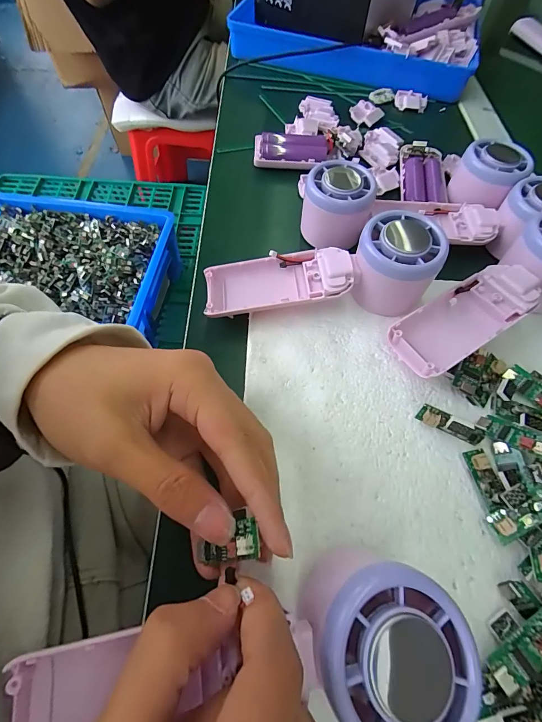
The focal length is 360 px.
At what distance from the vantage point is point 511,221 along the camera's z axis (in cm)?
27.7

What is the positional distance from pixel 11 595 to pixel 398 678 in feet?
0.823

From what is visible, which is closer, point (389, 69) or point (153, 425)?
point (153, 425)

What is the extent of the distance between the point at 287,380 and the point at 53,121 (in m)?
1.881

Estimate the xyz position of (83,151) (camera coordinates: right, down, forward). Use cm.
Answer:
(-77.7, -88.0, 139.4)

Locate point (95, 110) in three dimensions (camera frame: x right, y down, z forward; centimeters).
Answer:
(-74.2, -107.0, 140.0)

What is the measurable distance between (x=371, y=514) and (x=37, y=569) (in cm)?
24.0

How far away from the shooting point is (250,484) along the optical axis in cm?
15.5

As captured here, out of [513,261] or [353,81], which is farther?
[353,81]

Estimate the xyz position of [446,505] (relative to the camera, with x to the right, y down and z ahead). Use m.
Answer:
(0.100, 0.080, 0.213)

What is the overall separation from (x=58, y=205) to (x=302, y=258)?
22.69 inches

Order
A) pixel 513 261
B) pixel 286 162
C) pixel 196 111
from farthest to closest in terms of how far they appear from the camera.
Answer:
1. pixel 196 111
2. pixel 286 162
3. pixel 513 261

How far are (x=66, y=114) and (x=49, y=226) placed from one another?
4.223ft

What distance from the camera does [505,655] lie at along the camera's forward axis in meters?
0.177

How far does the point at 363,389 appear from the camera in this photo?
9.43 inches

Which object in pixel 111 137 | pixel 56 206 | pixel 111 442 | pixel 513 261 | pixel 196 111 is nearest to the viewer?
pixel 111 442

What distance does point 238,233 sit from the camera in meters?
0.422

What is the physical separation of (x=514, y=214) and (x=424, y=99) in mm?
236

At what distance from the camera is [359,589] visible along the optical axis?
144 mm

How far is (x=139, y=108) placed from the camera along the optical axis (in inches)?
31.34

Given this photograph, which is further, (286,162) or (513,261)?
(286,162)

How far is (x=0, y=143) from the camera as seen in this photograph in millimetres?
1483

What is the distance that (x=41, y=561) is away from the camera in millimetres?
277
